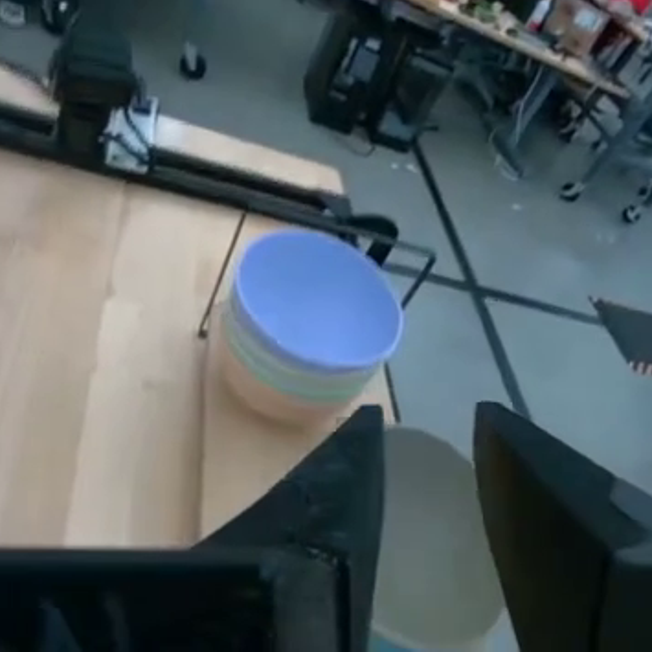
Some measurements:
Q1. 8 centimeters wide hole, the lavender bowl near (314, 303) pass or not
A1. no

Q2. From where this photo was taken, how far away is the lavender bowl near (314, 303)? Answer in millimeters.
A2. approximately 510 millimeters

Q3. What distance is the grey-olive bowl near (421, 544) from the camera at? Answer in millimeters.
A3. approximately 404 millimeters

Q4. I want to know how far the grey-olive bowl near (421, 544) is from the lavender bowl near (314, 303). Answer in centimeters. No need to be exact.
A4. approximately 21 centimeters

